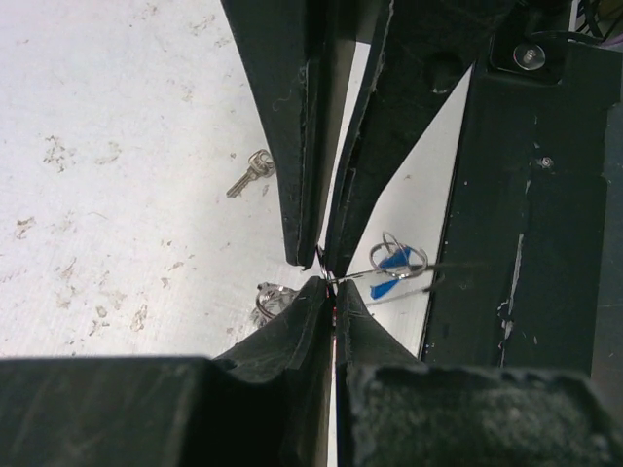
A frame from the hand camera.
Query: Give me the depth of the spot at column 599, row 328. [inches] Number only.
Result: 12.6
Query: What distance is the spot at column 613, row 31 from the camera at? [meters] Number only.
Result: 0.387
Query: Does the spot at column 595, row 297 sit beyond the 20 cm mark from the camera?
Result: Yes
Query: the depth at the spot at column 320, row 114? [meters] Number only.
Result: 0.104
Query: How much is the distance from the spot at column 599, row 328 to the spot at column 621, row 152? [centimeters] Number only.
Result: 16.2
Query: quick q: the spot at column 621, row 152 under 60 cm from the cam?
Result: Yes
